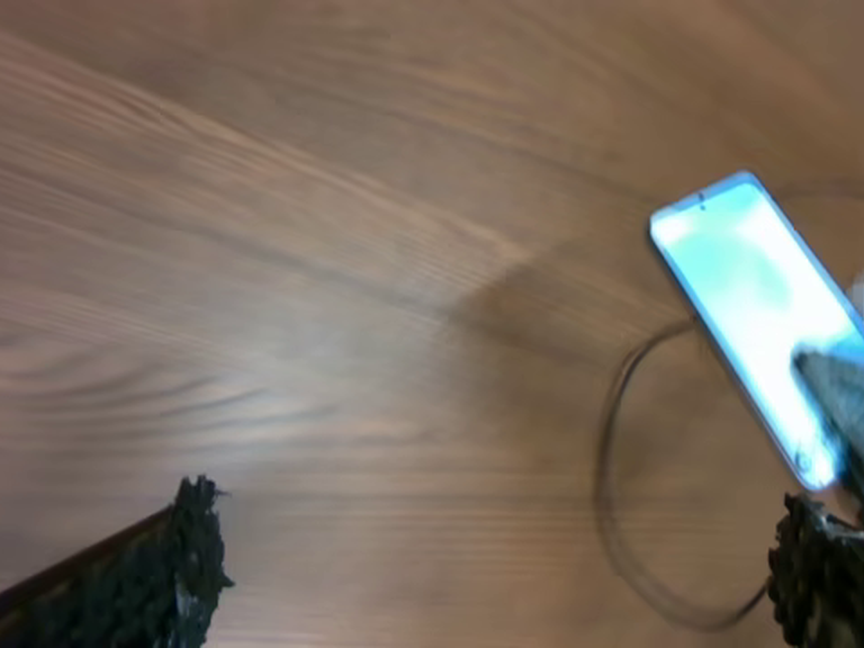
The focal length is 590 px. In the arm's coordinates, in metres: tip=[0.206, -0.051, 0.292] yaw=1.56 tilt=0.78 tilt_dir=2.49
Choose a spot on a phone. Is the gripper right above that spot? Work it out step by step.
Phone: at (776, 312)
Going straight down, the gripper lands at: (247, 439)
Gap right in the picture ≈ 0.226 m
Gap up in the picture ≈ 0.072 m
Picture right, in the arm's axes = (cos(yaw), sin(yaw)) = (cos(1.56), sin(1.56)) = (0.011, 1.000)
Picture up, in the arm's axes = (-sin(yaw), cos(yaw)) = (-1.000, 0.011)
Move = gap right · picture right + gap up · picture up = 0.226 · (0.011, 1.000) + 0.072 · (-1.000, 0.011) = (-0.070, 0.227) m
Goal = tip + move = (0.206, -0.051) + (-0.070, 0.227) = (0.136, 0.176) m
Length of the move = √((-0.070)² + 0.227²) = 0.238 m
Lined up (within 0.02 m)? 0.238 ≥ 0.02, so no
